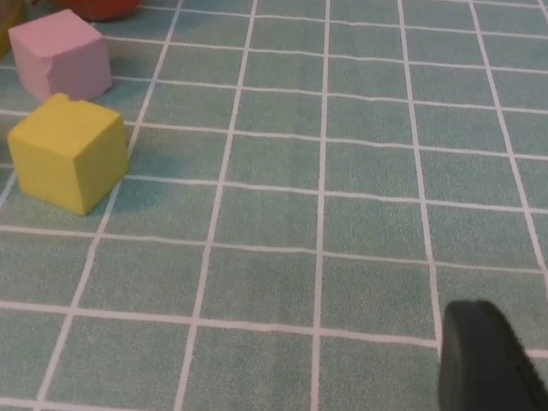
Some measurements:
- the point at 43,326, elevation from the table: 0 mm
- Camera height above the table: 227 mm
